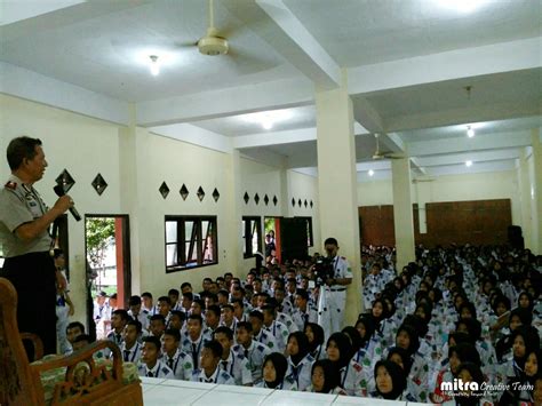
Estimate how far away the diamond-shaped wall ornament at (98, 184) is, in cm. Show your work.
Edge pixels: (98, 173), (100, 196)
True size ≈ 36.7 cm
Apparent size = √((100 − 98)² + (196 − 173)²) = 23 px
Focal length ≈ 450 px
Depth = focal length × true size ÷ apparent size = 450 × 36.7 ÷ 23 = 718.0 cm
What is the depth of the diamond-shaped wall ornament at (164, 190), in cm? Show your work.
Edge pixels: (163, 181), (164, 198)
True size ≈ 33.2 cm
Apparent size = √((164 − 163)² + (198 − 181)²) = 17 px
Depth = focal length × true size ÷ apparent size = 450 × 33.2 ÷ 17 = 878.8 cm
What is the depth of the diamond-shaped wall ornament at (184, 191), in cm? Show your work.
Edge pixels: (183, 183), (185, 200)
True size ≈ 33.8 cm
Apparent size = √((185 − 183)² + (200 − 183)²) = 17 px
Depth = focal length × true size ÷ apparent size = 450 × 33.8 ÷ 17 = 894.7 cm
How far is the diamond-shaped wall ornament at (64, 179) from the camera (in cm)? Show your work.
Edge pixels: (59, 174), (71, 188)
True size ≈ 27.0 cm
Apparent size = √((71 − 59)² + (188 − 174)²) = 18 px
Depth = focal length × true size ÷ apparent size = 450 × 27.0 ÷ 18 = 675.0 cm
